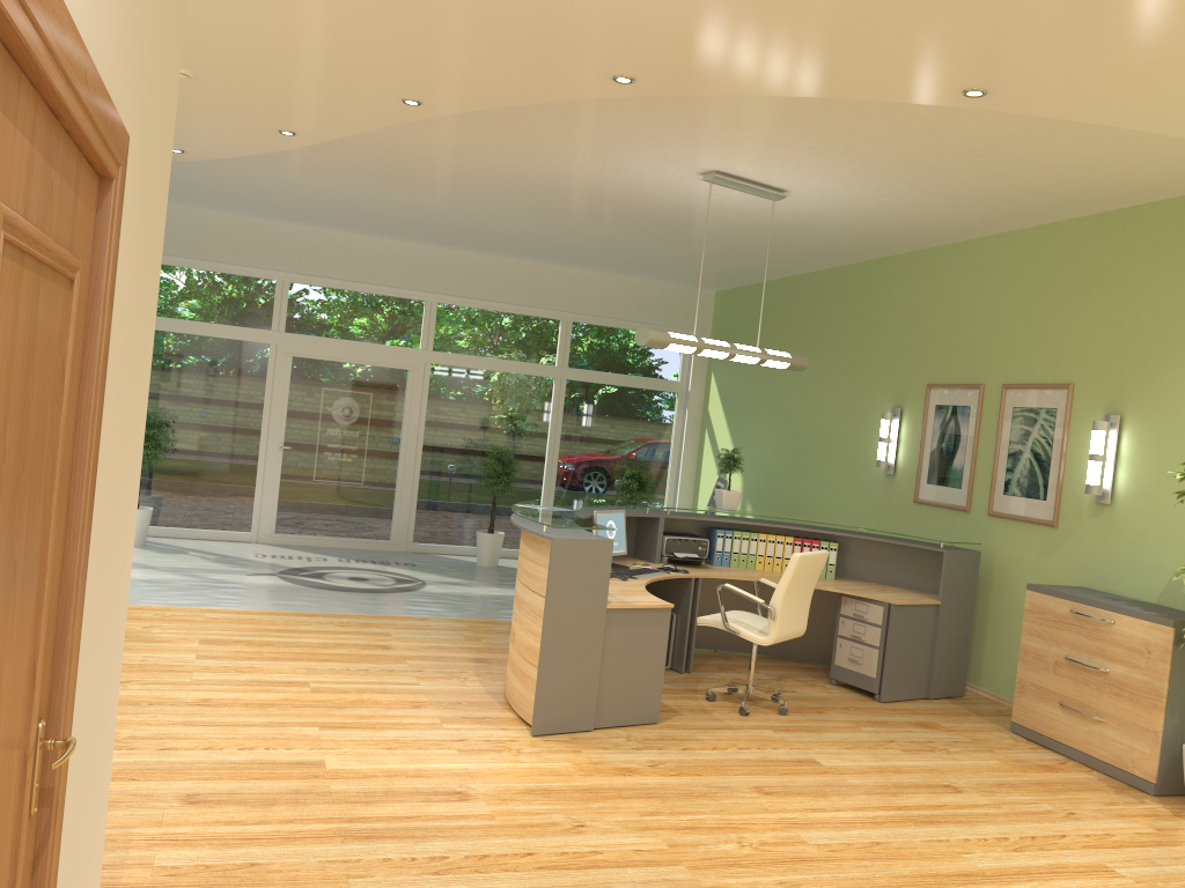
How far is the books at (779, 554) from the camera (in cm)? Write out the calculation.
Endpoints: (780, 534), (777, 572)
Real size ≈ 30.1 cm
Apparent size = √((780 − 777)² + (572 − 534)²) = 38 px
Focal length ≈ 1030 px
Depth = focal length × real size / apparent size = 1030 × 30.1 / 38 = 815.9 cm
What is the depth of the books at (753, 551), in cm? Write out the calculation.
Endpoints: (754, 532), (750, 570)
Real size ≈ 29.8 cm
Apparent size = √((754 − 750)² + (570 − 532)²) = 38 px
Depth = focal length × real size / apparent size = 1030 × 29.8 / 38 = 807.7 cm
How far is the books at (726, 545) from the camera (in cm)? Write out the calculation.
Endpoints: (726, 529), (723, 566)
Real size ≈ 29.3 cm
Apparent size = √((726 − 723)² + (566 − 529)²) = 37 px
Depth = focal length × real size / apparent size = 1030 × 29.3 / 37 = 815.6 cm
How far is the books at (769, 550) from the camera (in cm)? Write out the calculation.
Endpoints: (771, 534), (768, 571)
Real size ≈ 29.4 cm
Apparent size = √((771 − 768)² + (571 − 534)²) = 37 px
Depth = focal length × real size / apparent size = 1030 × 29.4 / 37 = 818.4 cm
